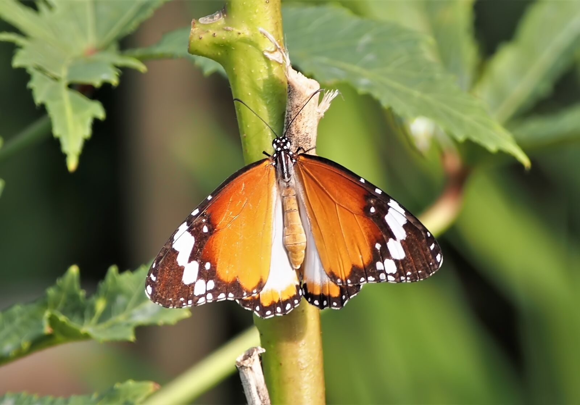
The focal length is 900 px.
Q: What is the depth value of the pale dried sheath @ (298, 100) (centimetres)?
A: It's 18 centimeters away.
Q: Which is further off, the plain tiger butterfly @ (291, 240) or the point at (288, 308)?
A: The plain tiger butterfly @ (291, 240), I'd say.
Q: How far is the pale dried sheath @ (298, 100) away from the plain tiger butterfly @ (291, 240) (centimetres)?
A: approx 6 centimeters
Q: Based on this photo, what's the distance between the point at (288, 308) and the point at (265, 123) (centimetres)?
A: approx 4 centimeters
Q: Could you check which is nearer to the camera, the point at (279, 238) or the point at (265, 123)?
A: The point at (265, 123) is closer to the camera.
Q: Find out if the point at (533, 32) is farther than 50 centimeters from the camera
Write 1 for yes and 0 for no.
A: 0
